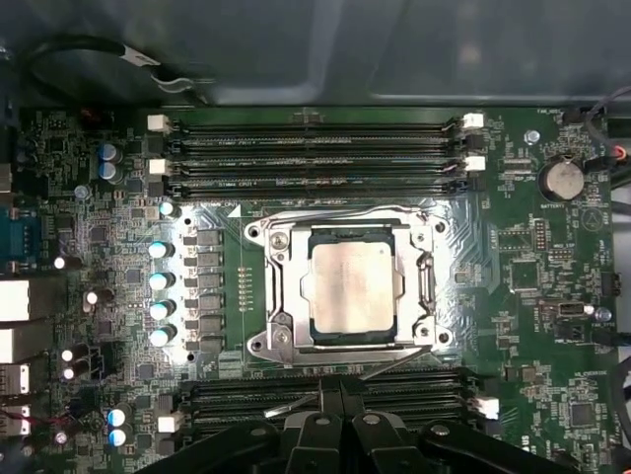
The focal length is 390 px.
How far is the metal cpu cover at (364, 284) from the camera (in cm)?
19.4
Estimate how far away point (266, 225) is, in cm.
19.3
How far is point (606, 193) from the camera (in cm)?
20.8
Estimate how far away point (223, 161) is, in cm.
19.3
